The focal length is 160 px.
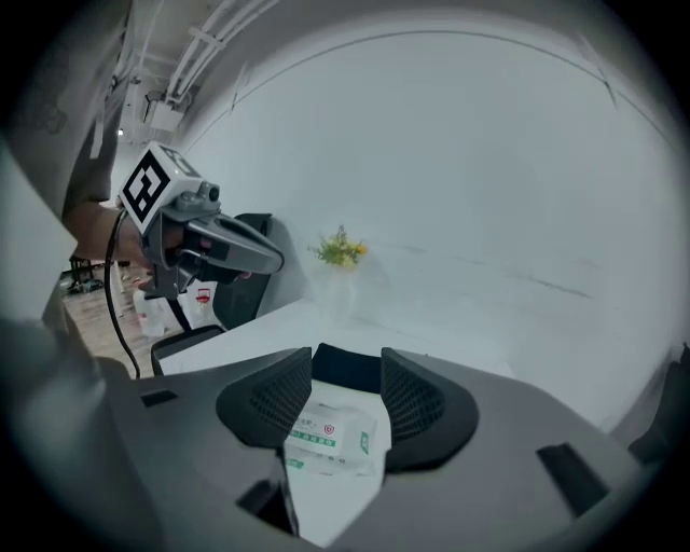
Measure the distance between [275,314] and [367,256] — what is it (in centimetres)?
40.3

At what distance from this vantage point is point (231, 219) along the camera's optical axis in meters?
0.180

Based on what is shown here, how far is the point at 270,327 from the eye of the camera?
0.495m

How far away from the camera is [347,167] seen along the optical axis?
0.541 metres

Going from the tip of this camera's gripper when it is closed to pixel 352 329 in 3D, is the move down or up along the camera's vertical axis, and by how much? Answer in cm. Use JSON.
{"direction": "down", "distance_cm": 14.7}

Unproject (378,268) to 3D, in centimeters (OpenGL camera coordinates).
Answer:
(11.3, 1.5, -56.4)

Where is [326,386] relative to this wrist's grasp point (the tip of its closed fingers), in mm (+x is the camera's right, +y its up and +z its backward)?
(-39, -201, -213)

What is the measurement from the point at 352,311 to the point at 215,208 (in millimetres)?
566

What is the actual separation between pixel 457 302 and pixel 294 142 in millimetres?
932

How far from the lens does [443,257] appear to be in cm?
46.3

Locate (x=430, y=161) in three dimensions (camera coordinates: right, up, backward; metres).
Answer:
(0.264, 0.354, -0.421)

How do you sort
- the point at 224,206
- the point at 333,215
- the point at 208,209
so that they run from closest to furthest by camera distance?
1. the point at 208,209
2. the point at 333,215
3. the point at 224,206

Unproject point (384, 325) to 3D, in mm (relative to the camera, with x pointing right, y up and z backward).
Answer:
(142, -196, -591)

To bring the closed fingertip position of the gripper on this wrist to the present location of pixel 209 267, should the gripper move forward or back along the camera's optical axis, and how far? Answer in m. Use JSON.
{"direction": "forward", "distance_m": 0.052}

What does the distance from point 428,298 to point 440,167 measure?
42.2 centimetres

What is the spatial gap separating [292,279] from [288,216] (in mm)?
299

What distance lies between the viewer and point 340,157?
54.5 centimetres

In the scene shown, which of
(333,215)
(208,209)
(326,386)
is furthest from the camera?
(333,215)

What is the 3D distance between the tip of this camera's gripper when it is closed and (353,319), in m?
0.535

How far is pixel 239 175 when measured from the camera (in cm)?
82.6

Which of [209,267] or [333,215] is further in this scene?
[333,215]

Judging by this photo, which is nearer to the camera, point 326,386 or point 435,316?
point 326,386

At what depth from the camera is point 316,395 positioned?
0.294 m

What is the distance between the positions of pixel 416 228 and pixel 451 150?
28.0 centimetres

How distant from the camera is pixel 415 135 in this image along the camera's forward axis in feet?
1.371

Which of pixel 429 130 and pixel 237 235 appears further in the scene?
pixel 429 130

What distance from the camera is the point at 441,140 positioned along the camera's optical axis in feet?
1.275
